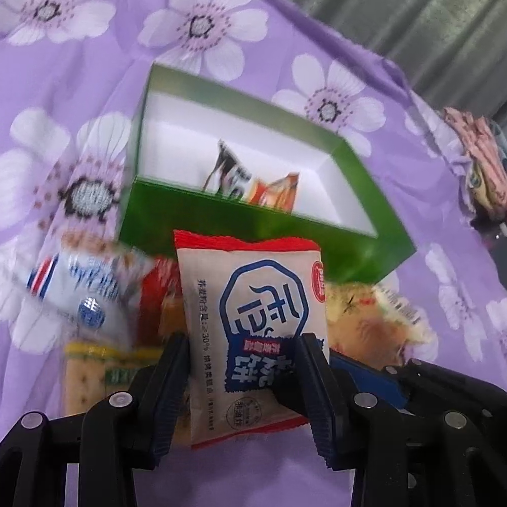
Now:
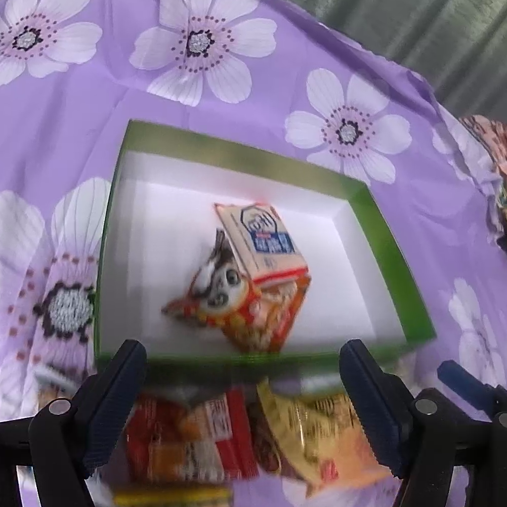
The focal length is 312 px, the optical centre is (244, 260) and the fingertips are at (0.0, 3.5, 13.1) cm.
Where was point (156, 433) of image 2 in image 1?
[170, 289]
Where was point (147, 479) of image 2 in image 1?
[158, 337]
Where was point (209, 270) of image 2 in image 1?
[217, 177]
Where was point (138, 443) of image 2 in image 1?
[153, 297]
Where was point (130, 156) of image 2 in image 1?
[150, 95]
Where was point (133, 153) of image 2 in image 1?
[154, 93]
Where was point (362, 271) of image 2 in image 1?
[342, 209]
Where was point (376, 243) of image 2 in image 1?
[355, 183]
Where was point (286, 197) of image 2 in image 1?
[278, 147]
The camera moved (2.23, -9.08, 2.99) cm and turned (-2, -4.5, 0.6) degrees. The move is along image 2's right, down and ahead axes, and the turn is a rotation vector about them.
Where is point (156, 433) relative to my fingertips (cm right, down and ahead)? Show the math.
Match in image 1: (170, 289)
Lens distortion: too large to triangulate
Depth by eye ~ 15.7 cm
Right of the camera ~ -5.2 cm
Down from the camera ~ 10.1 cm
Offset = (right, down, depth) - fingertips = (-5.2, 10.1, 15.7) - (0.0, 3.5, 13.1) = (-5.2, 6.6, 2.6) cm
Between the fingers? no
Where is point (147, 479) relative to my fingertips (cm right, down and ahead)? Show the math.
Match in image 1: (158, 337)
Lens distortion: too large to triangulate
Depth by eye ~ 14.5 cm
Right of the camera ~ -5.8 cm
Down from the camera ~ 13.0 cm
Offset = (right, down, depth) - fingertips = (-5.8, 13.0, 14.5) - (0.0, 3.5, 13.1) = (-5.8, 9.5, 1.4) cm
Between the fingers? no
